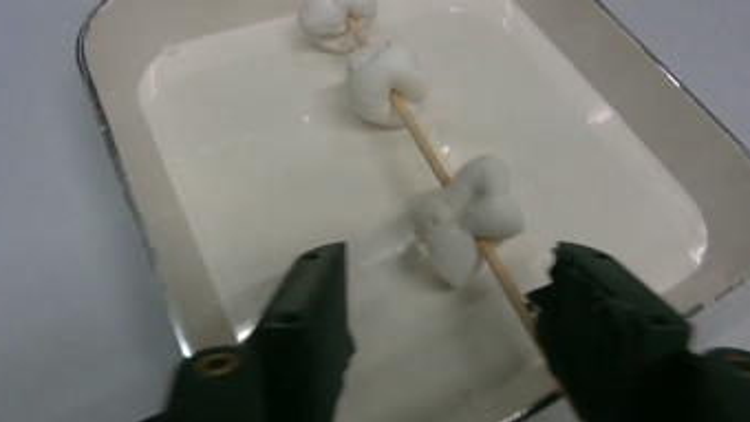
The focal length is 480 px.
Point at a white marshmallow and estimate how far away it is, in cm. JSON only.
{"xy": [384, 71], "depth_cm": 13.3}
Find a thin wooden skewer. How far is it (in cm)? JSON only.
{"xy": [486, 246], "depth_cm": 11.6}
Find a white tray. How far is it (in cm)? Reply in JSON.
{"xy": [261, 177], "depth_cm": 13.1}
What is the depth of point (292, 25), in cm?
15.8
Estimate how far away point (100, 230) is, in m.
0.12
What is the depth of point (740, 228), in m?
0.13
